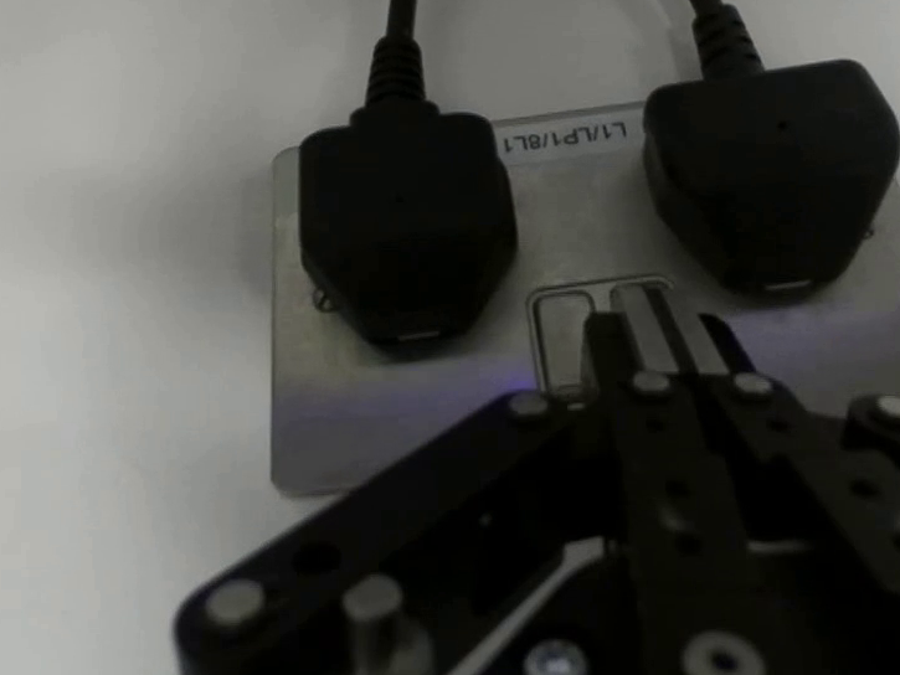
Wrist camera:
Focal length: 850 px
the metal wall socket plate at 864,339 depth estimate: 18.0 centimeters.
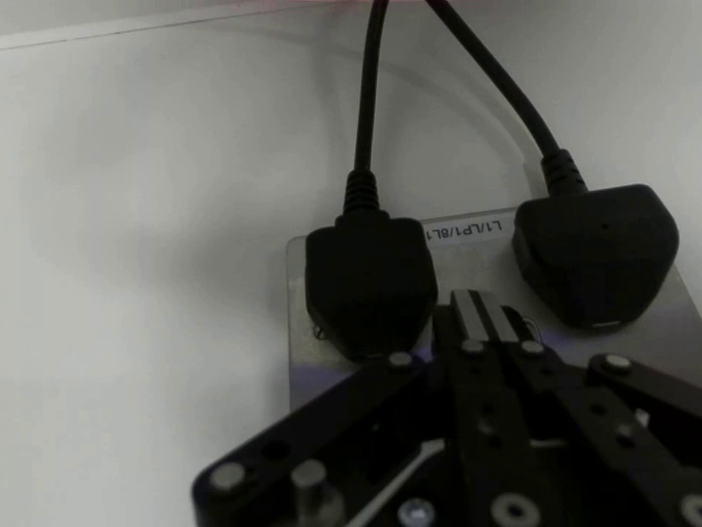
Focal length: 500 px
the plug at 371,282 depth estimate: 16.8 centimeters.
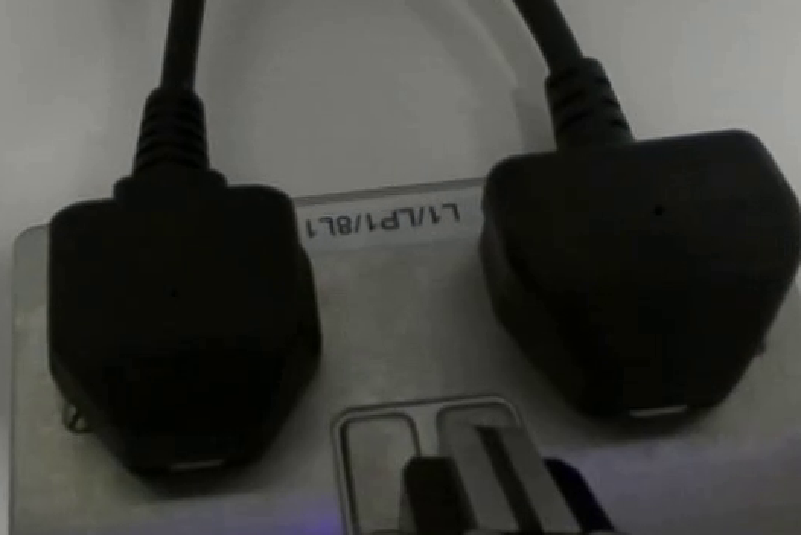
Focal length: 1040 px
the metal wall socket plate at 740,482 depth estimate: 17.7 centimeters.
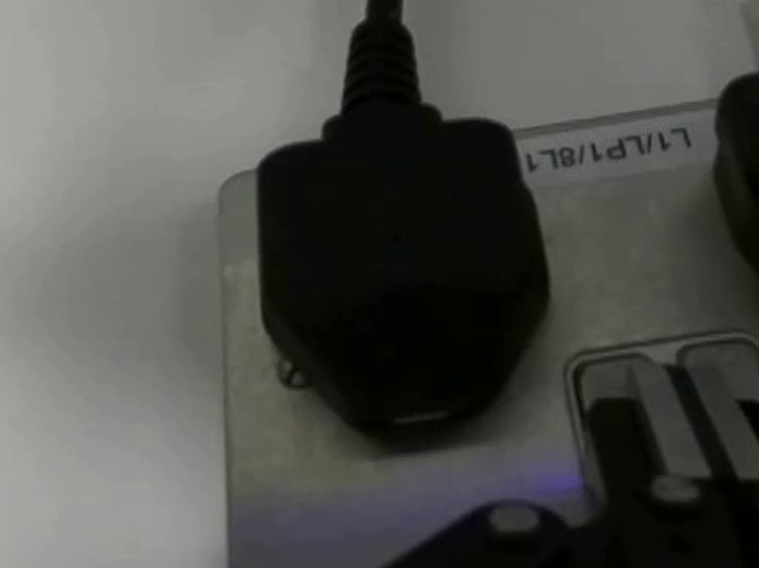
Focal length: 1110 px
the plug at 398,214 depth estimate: 17.6 centimeters.
